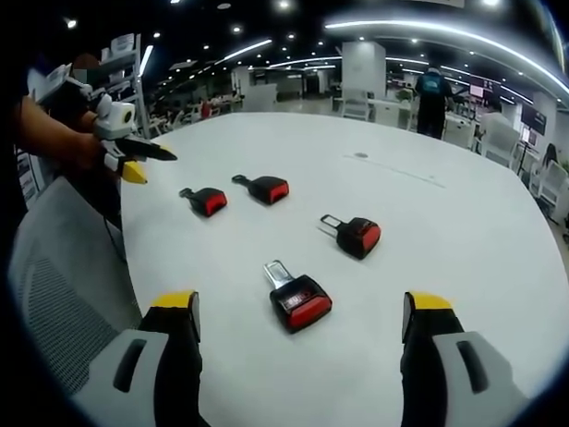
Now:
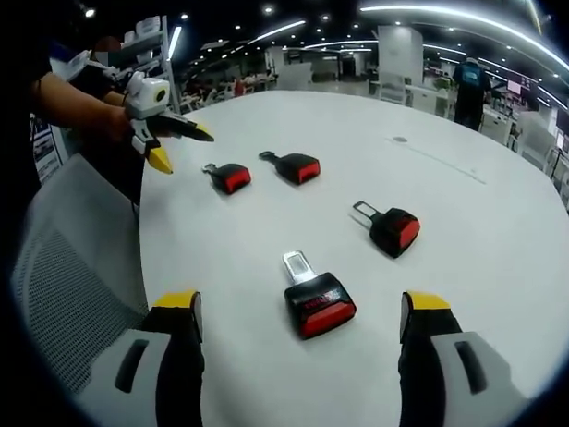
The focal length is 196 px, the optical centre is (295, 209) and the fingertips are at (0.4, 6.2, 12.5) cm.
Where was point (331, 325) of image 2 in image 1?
[312, 318]
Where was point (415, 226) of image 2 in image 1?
[376, 231]
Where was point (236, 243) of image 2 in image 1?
[219, 259]
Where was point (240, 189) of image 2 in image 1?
[218, 211]
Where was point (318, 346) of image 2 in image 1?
[304, 337]
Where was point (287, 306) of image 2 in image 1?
[273, 305]
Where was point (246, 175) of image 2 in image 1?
[222, 198]
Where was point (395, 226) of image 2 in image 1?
[358, 232]
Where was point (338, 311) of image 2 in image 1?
[317, 304]
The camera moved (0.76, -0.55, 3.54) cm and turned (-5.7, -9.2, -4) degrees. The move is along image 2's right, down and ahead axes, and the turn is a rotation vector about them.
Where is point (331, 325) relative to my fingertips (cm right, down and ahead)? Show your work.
In image 1: (312, 318)
Lens distortion: too large to triangulate
Depth by eye ≈ 14.1 cm
Right of the camera ≈ 3.0 cm
Down from the camera ≈ 9.8 cm
Offset = (right, down, depth) - fingertips = (3.0, 9.8, 14.1) - (0.4, 6.2, 12.5) = (2.6, 3.6, 1.6) cm
If I closed now, would that point be between the fingertips? no
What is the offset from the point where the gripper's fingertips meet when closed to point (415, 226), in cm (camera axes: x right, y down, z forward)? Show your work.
In image 1: (376, 231)
Lens distortion: too large to triangulate
Depth by eye ≈ 19.8 cm
Right of the camera ≈ 14.1 cm
Down from the camera ≈ 2.1 cm
Offset = (right, down, depth) - fingertips = (14.1, 2.1, 19.8) - (0.4, 6.2, 12.5) = (13.7, -4.1, 7.3) cm
If I closed now, would that point be between the fingertips? no
